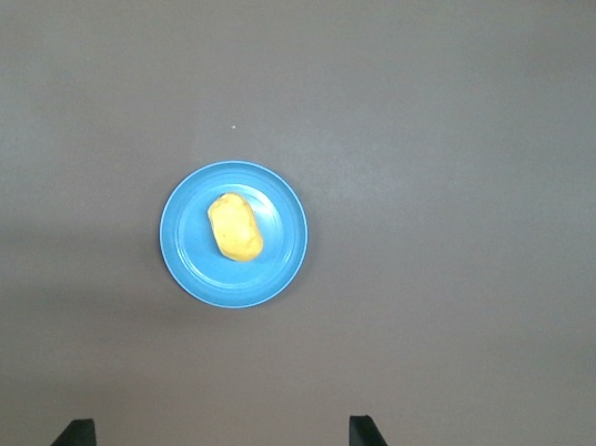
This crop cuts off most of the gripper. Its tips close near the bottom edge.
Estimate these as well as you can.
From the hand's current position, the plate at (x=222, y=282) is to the left.
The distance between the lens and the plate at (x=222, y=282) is 60cm.
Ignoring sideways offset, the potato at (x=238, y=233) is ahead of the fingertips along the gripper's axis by 39cm.
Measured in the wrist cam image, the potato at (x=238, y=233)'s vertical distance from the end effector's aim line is 6cm up.
